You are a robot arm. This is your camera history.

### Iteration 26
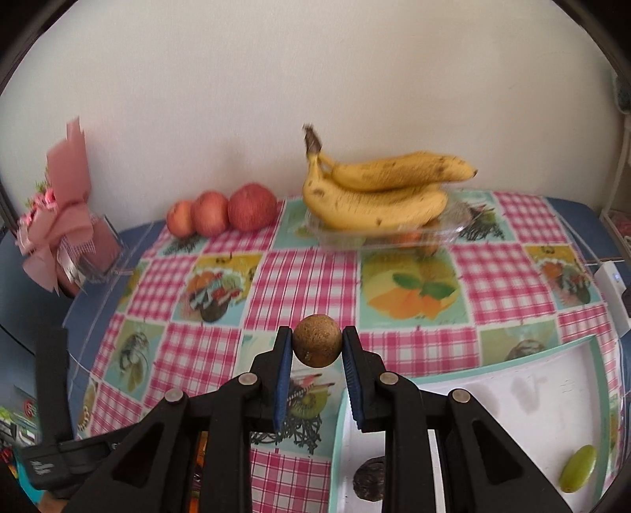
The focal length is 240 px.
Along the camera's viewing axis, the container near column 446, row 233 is 21.6 centimeters out.
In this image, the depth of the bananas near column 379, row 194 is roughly 26.6 centimeters.
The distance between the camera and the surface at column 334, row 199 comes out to 24.3 centimeters.

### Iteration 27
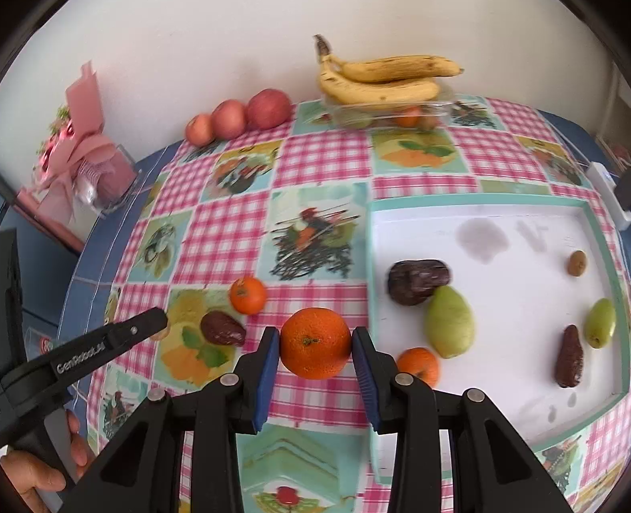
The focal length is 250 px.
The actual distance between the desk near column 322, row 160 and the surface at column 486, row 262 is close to 21.9 centimeters.

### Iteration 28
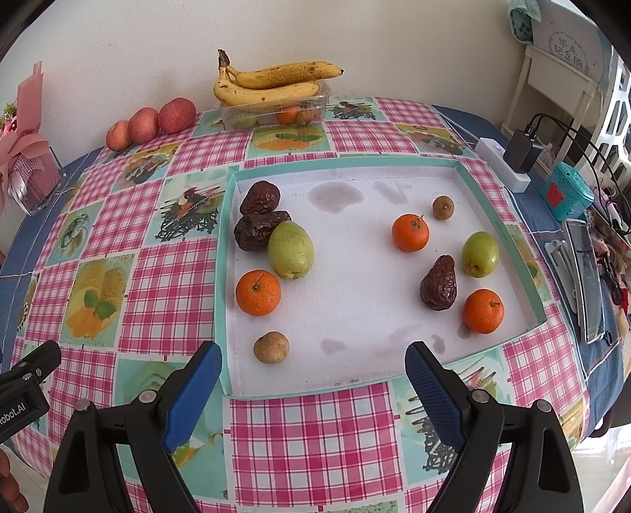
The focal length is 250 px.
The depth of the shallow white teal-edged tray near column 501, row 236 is 22.4 centimeters.
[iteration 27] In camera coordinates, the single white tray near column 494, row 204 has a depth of 19.1 centimeters.
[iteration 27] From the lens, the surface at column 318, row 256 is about 23.2 centimeters away.
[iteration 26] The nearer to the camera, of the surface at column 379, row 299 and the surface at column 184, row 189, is the surface at column 379, row 299.
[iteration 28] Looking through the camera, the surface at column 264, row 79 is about 33.2 centimeters away.
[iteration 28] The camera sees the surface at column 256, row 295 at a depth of 17.8 centimeters.
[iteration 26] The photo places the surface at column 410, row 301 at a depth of 22.9 centimeters.
